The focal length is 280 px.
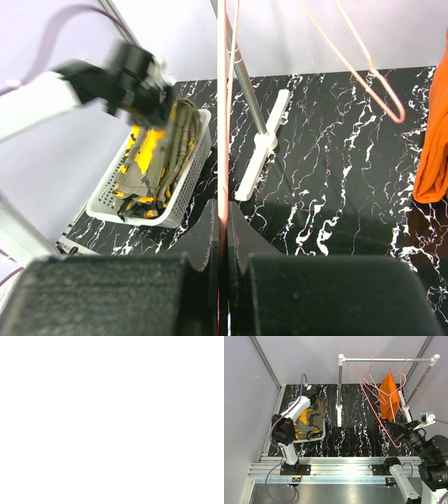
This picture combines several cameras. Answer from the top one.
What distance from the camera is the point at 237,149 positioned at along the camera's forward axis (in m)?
0.757

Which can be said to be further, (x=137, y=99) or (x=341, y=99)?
(x=341, y=99)

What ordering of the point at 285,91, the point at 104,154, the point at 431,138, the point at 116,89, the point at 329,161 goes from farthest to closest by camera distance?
the point at 104,154 → the point at 285,91 → the point at 329,161 → the point at 116,89 → the point at 431,138

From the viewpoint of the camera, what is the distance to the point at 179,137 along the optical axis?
64.0cm

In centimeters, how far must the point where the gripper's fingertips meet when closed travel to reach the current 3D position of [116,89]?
40.1

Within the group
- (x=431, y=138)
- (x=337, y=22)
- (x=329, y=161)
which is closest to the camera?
(x=431, y=138)

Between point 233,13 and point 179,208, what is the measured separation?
0.558 metres

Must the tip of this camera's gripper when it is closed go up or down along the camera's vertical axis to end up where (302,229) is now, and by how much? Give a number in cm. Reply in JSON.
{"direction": "down", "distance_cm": 9.9}

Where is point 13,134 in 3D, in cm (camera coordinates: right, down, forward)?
(-32.3, -5.6, 40.9)

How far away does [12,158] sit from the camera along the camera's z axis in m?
0.753

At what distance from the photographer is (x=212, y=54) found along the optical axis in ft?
3.043

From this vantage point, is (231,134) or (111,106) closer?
(111,106)

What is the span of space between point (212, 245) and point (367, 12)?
75.3cm

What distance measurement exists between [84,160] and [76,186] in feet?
0.297

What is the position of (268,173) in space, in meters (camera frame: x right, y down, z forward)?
(0.100, 0.005, 0.671)

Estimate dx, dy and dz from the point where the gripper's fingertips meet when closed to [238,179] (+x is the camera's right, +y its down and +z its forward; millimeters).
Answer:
(31, 2, 543)

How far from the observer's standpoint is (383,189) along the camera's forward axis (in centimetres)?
53.8

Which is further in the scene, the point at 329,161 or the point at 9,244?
the point at 329,161

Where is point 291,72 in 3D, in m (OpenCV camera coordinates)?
(0.204, -0.311, 0.861)

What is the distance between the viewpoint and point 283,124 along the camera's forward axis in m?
0.748

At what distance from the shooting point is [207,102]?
3.098ft

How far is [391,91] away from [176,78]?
30.42 inches

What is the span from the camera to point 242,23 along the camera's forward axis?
0.787m

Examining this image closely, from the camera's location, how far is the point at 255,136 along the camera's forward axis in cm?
71.1

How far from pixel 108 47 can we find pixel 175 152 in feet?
1.905

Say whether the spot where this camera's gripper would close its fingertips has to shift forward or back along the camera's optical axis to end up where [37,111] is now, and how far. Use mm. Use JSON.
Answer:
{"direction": "forward", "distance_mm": 262}

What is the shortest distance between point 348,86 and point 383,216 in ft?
1.294
